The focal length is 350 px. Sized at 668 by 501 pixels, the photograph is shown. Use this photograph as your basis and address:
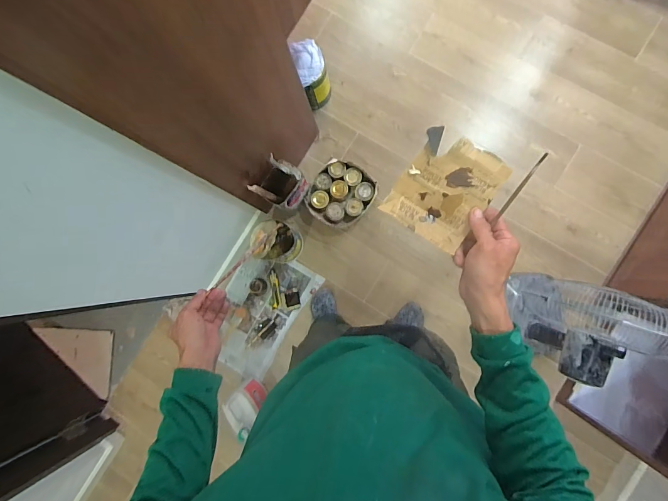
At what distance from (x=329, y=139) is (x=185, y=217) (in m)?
0.71

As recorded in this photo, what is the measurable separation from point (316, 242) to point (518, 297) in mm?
828

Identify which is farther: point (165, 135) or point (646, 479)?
point (646, 479)

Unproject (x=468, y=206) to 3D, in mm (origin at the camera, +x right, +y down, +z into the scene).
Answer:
(178, -59, 467)

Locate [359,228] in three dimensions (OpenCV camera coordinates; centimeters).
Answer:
(10.6, -9.3, 147.3)

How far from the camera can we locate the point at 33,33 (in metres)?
0.45

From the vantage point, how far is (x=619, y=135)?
138.7 cm

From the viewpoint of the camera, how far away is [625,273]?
1299 mm

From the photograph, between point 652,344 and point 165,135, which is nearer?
point 165,135

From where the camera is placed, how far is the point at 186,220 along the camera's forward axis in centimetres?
112.4

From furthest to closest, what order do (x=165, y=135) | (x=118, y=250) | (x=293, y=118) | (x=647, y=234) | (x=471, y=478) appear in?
(x=647, y=234)
(x=293, y=118)
(x=118, y=250)
(x=165, y=135)
(x=471, y=478)

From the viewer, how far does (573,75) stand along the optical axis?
1458 mm

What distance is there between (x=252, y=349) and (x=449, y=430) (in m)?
1.20

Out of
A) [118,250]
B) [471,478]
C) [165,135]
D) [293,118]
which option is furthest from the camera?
[293,118]

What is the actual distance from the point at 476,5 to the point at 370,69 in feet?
1.64

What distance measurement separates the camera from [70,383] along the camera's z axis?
131.7 cm

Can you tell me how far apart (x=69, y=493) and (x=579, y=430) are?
77.64 inches

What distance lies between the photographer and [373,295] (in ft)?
4.87

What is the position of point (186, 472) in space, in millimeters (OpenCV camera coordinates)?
(-184, 276, 438)

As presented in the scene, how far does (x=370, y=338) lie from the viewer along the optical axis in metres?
0.58

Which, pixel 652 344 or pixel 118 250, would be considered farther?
pixel 652 344

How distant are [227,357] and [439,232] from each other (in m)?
1.28

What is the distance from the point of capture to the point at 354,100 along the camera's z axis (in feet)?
5.00
